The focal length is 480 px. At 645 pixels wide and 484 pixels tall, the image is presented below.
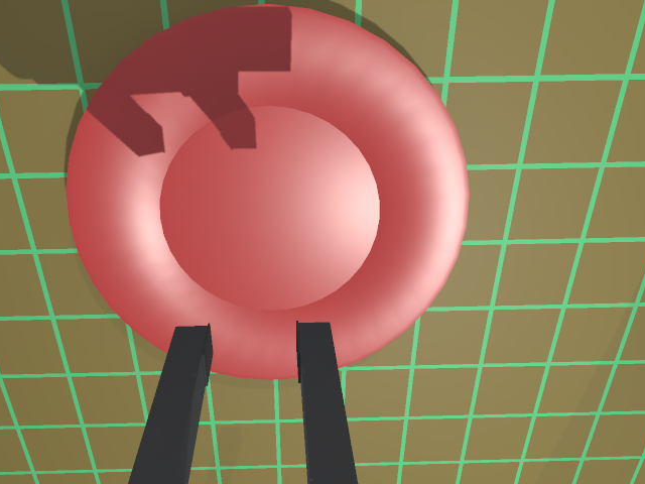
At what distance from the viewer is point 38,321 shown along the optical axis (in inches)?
11.31

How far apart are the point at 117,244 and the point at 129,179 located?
38mm

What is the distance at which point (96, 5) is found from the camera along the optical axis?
8.53 inches

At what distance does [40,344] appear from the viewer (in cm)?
29.5

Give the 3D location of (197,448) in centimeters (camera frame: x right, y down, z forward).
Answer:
(-9.2, 15.0, 34.2)

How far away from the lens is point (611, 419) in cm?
35.6

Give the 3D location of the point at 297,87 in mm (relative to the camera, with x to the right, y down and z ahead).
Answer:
(-12, -75, 232)

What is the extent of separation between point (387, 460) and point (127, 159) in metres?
0.280

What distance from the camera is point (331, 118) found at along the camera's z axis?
0.243m

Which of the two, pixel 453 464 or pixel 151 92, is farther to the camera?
pixel 453 464

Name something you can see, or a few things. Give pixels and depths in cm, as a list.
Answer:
- plate (267, 187): 25.7 cm

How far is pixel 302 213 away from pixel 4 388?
0.775ft

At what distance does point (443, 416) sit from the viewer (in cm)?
34.5

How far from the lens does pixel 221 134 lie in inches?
9.57

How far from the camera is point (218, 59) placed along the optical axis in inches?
8.69

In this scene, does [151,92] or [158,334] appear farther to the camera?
[158,334]

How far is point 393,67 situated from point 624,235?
0.175 metres
